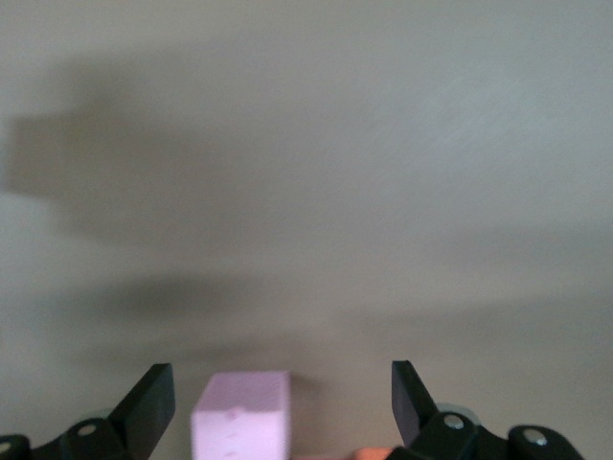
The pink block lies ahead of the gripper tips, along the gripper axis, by 0.08 metres.
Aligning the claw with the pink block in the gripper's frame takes 0.03 metres left and 0.07 metres down.
